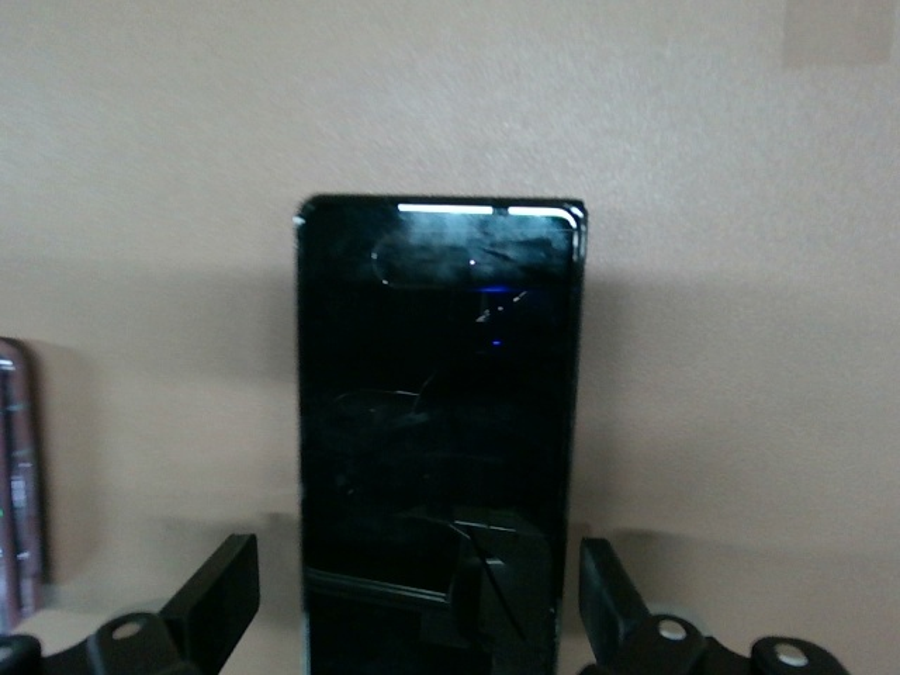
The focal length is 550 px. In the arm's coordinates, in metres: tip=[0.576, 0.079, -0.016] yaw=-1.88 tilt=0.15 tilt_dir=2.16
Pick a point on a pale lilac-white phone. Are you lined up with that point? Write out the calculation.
Pale lilac-white phone: pixel (16, 480)
Where the gripper would land: (420, 549)
Gap right in the picture ≈ -0.114 m
Gap up in the picture ≈ 0.027 m
Picture right, in the arm's axes = (cos(yaw), sin(yaw)) = (cos(-1.88), sin(-1.88)) = (-0.304, -0.953)
Picture up, in the arm's axes = (-sin(yaw), cos(yaw)) = (0.953, -0.304)
Move = gap right × picture right + gap up × picture up = -0.114 × (-0.304, -0.953) + 0.027 × (0.953, -0.304) = (0.060, 0.100) m
Target = tip + move = (0.576, 0.079) + (0.060, 0.100) = (0.636, 0.179) m
Length of the move = √(0.060² + 0.100²) = 0.117 m
Lined up (within 0.02 m)? 0.117 ≥ 0.02, so no
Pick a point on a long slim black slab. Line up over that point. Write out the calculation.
Long slim black slab: pixel (439, 395)
Where the gripper would land: (420, 549)
Gap right in the picture ≈ 0.009 m
Gap up in the picture ≈ 0.054 m
Picture right, in the arm's axes = (cos(yaw), sin(yaw)) = (cos(-1.88), sin(-1.88)) = (-0.304, -0.953)
Picture up, in the arm's axes = (-sin(yaw), cos(yaw)) = (0.953, -0.304)
Move = gap right × picture right + gap up × picture up = 0.009 × (-0.304, -0.953) + 0.054 × (0.953, -0.304) = (0.049, -0.025) m
Target = tip + move = (0.576, 0.079) + (0.049, -0.025) = (0.625, 0.054) m
Length of the move = √(0.049² + (-0.025)²) = 0.055 m
Lined up before the move (within 0.02 m)? 0.055 ≥ 0.02, so no
